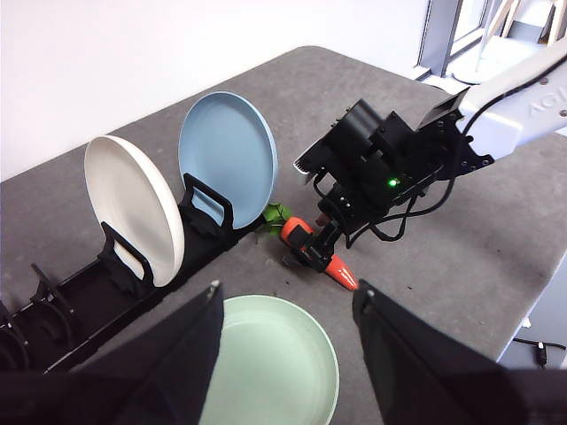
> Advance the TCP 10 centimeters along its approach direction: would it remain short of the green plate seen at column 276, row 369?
yes
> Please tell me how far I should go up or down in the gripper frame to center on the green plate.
26.2 centimeters down
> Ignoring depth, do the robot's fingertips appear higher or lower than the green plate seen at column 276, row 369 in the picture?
higher
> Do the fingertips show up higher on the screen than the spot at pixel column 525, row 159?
no
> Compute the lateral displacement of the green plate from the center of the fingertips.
1.5 centimeters left
